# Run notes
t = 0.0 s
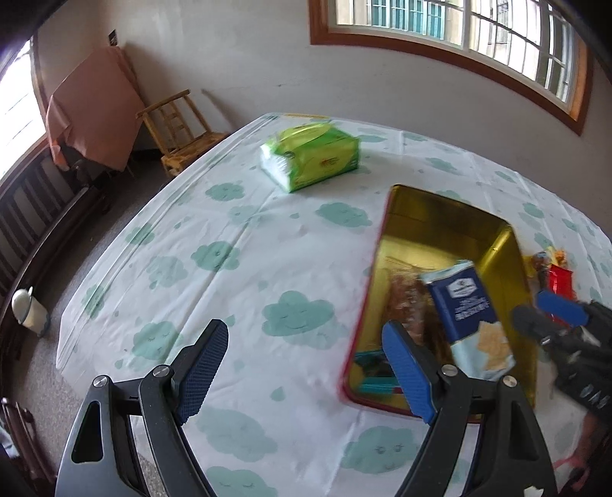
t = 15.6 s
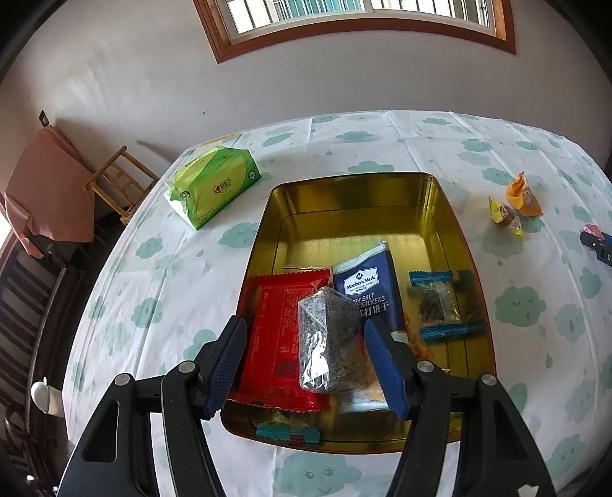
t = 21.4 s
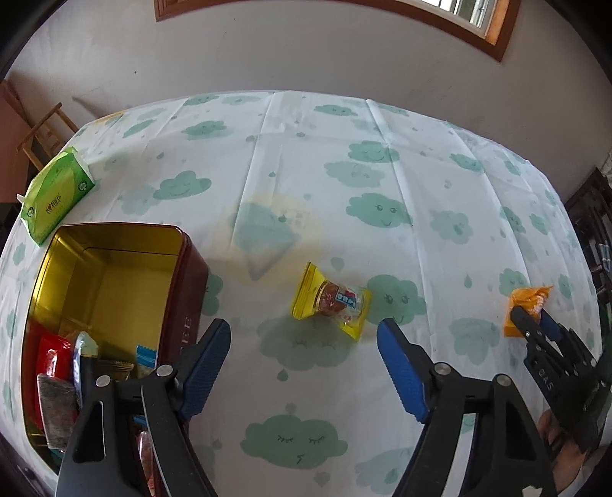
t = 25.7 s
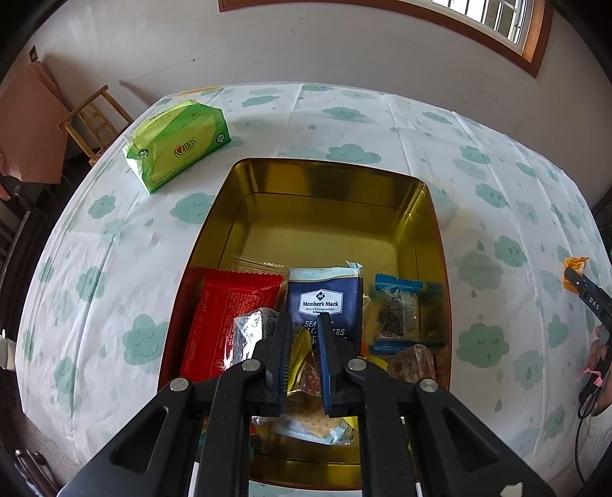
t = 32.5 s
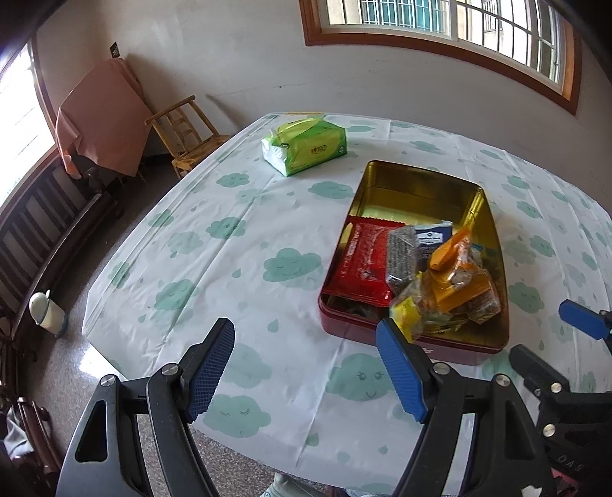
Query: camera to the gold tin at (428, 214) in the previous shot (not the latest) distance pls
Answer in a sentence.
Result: In camera coordinates, the gold tin at (428, 214) in the previous shot (not the latest) has a depth of 174 mm.
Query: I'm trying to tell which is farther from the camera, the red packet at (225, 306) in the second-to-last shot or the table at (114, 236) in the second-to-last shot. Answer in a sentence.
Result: Looking at the red packet at (225, 306) in the second-to-last shot and the table at (114, 236) in the second-to-last shot, the one further back is the table.
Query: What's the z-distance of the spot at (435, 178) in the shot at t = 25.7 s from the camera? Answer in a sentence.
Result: The distance from the camera to the spot at (435, 178) in the shot at t = 25.7 s comes out to 256 mm.
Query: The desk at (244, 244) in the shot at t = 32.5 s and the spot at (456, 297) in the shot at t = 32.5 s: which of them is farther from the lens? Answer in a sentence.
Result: Measured from the camera, the farther of the desk at (244, 244) in the shot at t = 32.5 s and the spot at (456, 297) in the shot at t = 32.5 s is the desk at (244, 244) in the shot at t = 32.5 s.
